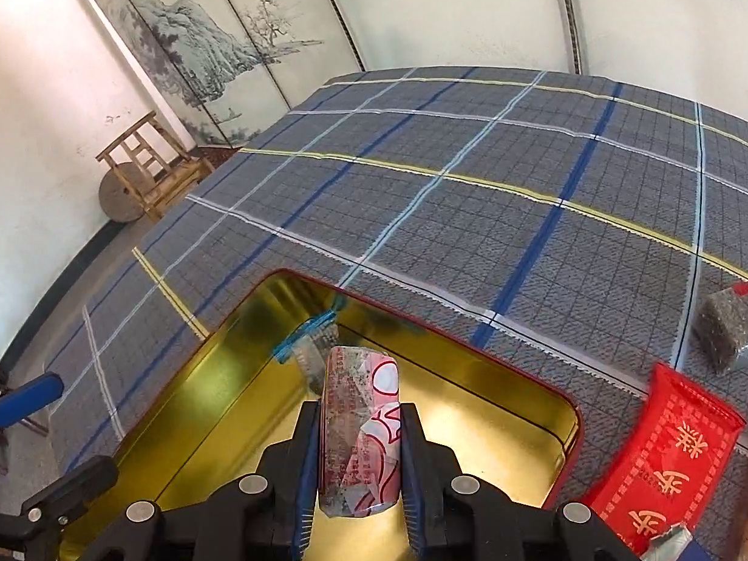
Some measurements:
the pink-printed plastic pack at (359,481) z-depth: 3.8 in
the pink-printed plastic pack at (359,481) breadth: 0.9 in
